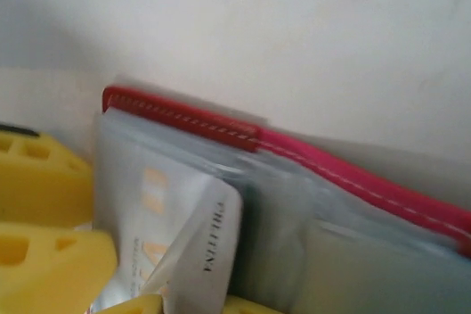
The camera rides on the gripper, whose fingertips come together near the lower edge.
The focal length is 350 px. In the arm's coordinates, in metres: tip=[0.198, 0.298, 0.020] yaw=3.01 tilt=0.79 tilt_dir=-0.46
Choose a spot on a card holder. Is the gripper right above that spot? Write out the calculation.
Card holder: at (329, 163)
Where the gripper would land: (190, 310)
Offset right in the image ~ 0.030 m
Offset up in the image ~ 0.042 m
Image right, in the arm's axes = (cos(yaw), sin(yaw)) = (cos(3.01), sin(3.01)) = (-0.991, 0.131)
Image up, in the arm's axes = (-sin(yaw), cos(yaw)) = (-0.131, -0.991)
Move = offset right * image right + offset up * image up = 0.030 * (-0.991, 0.131) + 0.042 * (-0.131, -0.991) = (-0.035, -0.038) m
Target = tip + move = (0.198, 0.298) + (-0.035, -0.038) = (0.163, 0.260) m
Distance to move = sqrt((-0.035)**2 + (-0.038)**2) = 0.052 m
Lined up (within 0.02 m)? 0.052 >= 0.02, so no
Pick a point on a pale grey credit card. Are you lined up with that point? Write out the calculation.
Pale grey credit card: at (209, 248)
Where the gripper would land: (190, 310)
Offset right in the image ~ 0.007 m
Offset up in the image ~ 0.020 m
Image right, in the arm's axes = (cos(yaw), sin(yaw)) = (cos(3.01), sin(3.01)) = (-0.991, 0.131)
Image up, in the arm's axes = (-sin(yaw), cos(yaw)) = (-0.131, -0.991)
Move = offset right * image right + offset up * image up = 0.007 * (-0.991, 0.131) + 0.020 * (-0.131, -0.991) = (-0.010, -0.019) m
Target = tip + move = (0.198, 0.298) + (-0.010, -0.019) = (0.188, 0.279) m
Distance to move = sqrt((-0.010)**2 + (-0.019)**2) = 0.021 m
Lined up (within 0.02 m)? 0.021 >= 0.02, so no
